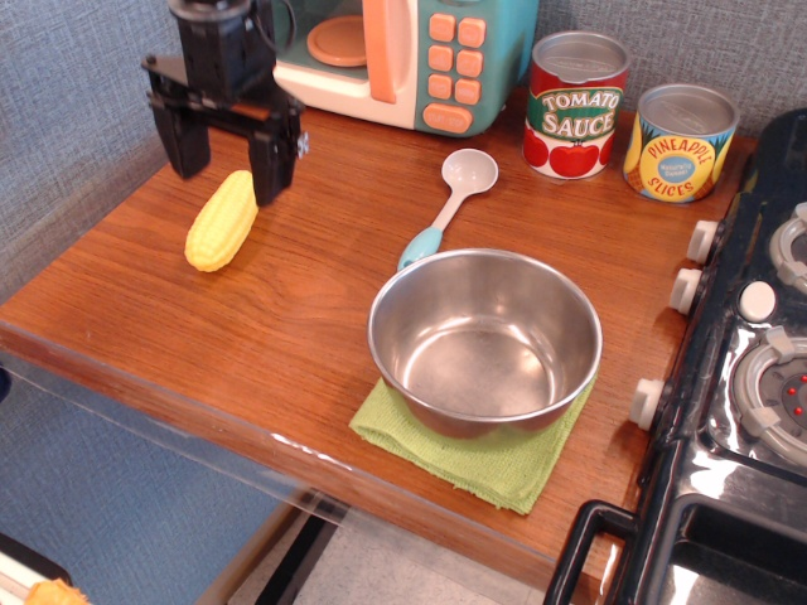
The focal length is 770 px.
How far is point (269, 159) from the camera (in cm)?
41.1
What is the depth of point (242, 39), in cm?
39.3
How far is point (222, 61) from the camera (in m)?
0.387
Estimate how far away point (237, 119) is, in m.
0.420
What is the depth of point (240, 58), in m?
0.397
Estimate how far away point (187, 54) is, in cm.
39.5
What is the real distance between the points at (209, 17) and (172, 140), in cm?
9.2
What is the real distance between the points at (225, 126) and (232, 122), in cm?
0.7
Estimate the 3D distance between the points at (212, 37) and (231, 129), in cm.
5.6
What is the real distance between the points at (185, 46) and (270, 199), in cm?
9.1
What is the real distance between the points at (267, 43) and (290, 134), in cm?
5.3
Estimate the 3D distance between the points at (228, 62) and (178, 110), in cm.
5.7
